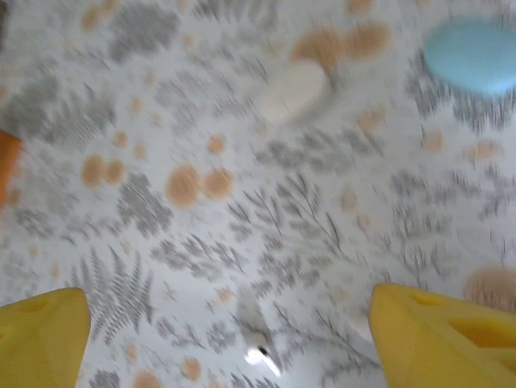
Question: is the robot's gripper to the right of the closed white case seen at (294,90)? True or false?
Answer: False.

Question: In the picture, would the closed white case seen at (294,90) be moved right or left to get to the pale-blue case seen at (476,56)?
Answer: Right.

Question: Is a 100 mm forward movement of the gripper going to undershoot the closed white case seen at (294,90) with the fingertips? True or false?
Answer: True.

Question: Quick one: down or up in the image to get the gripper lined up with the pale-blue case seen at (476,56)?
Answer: Up.

